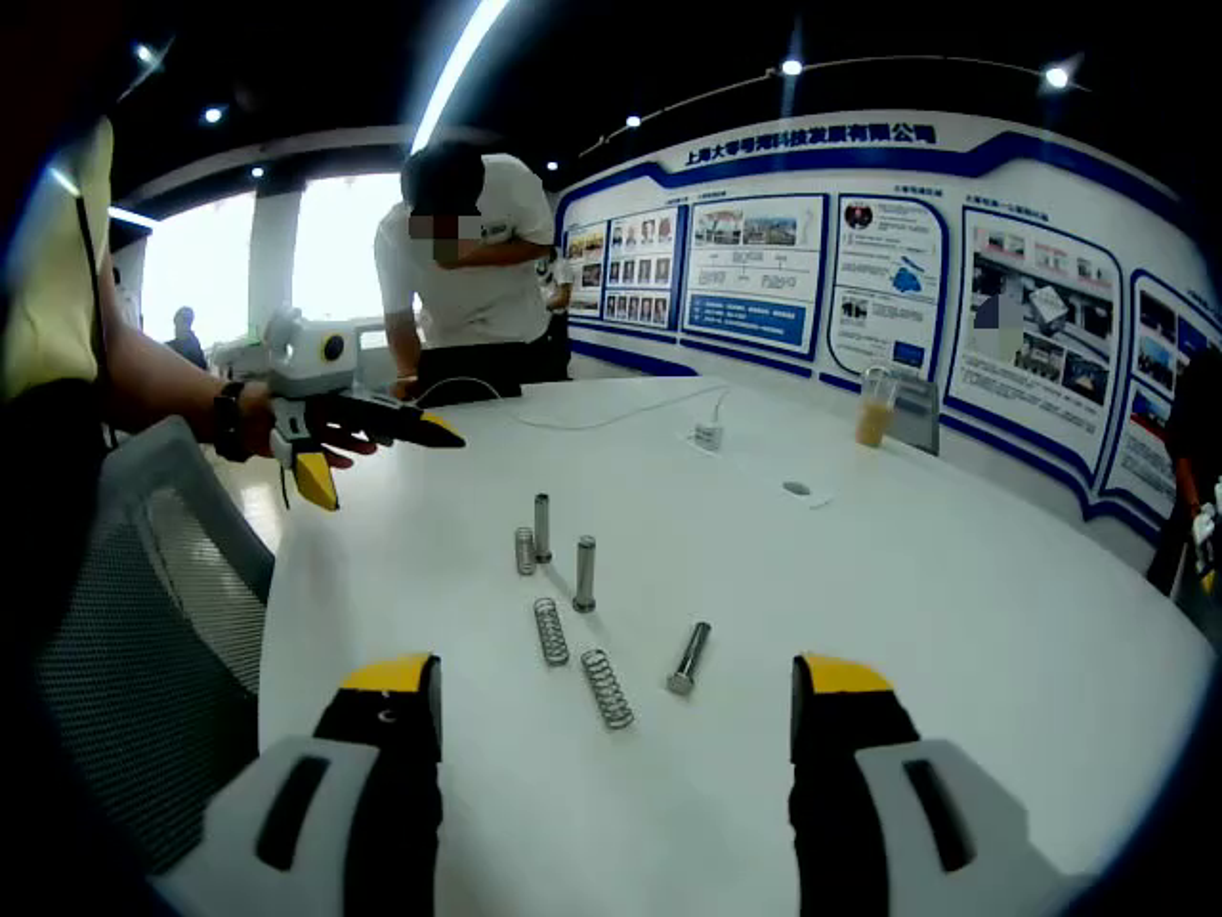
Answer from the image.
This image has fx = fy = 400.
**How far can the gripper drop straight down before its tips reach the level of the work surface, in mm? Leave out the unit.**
98

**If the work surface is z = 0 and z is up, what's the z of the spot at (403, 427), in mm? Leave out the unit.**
99

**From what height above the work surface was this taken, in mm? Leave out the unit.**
203

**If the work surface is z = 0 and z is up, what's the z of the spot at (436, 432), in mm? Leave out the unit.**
92

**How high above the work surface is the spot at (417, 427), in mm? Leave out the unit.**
98

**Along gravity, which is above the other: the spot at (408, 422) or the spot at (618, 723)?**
spot at (408, 422)

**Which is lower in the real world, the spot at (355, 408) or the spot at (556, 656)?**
spot at (556, 656)

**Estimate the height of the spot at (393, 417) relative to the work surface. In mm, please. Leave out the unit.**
108

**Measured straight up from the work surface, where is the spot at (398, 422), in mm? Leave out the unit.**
103

